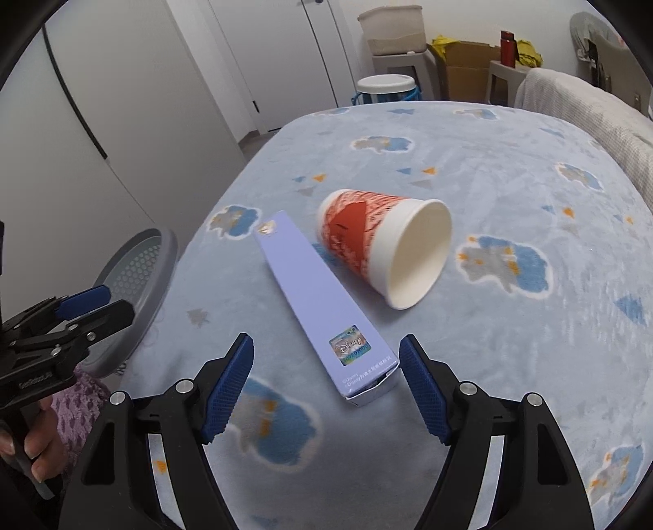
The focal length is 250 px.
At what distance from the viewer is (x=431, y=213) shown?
0.130 m

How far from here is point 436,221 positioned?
0.139m

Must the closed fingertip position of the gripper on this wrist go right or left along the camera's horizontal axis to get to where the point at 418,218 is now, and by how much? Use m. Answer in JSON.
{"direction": "right", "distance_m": 0.047}

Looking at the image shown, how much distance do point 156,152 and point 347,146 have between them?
0.626 m

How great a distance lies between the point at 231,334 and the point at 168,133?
30.11 inches

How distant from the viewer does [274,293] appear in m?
0.205

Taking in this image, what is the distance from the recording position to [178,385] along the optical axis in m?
0.070

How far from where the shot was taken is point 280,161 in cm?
35.6

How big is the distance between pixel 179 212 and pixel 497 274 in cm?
83.6

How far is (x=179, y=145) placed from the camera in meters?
0.644

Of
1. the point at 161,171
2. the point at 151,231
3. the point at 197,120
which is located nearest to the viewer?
the point at 151,231

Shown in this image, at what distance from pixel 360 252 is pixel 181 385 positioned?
112mm

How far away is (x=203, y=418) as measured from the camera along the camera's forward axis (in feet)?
0.204

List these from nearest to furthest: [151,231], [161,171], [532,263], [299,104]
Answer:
[532,263]
[151,231]
[161,171]
[299,104]

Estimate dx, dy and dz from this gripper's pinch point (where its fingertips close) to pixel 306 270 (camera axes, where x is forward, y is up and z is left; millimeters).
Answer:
(23, 38, 14)

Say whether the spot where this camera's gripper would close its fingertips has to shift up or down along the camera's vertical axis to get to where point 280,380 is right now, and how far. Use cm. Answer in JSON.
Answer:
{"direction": "down", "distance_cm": 3.7}

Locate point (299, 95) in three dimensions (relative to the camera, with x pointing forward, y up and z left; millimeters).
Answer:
(1471, 1286, 200)

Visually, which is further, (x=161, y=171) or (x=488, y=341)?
(x=161, y=171)

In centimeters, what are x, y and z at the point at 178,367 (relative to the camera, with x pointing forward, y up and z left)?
(18.5, -8.4, 13.3)

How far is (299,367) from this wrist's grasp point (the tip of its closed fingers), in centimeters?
4.7

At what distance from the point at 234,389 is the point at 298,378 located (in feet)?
0.241

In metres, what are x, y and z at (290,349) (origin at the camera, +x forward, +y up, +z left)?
(0.171, -0.054, 0.026)

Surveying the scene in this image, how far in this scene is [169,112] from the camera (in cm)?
56.5

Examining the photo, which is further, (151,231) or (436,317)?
(151,231)

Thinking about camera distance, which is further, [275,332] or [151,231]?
[151,231]

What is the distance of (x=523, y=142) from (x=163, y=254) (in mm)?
520

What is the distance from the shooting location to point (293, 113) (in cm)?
160.8
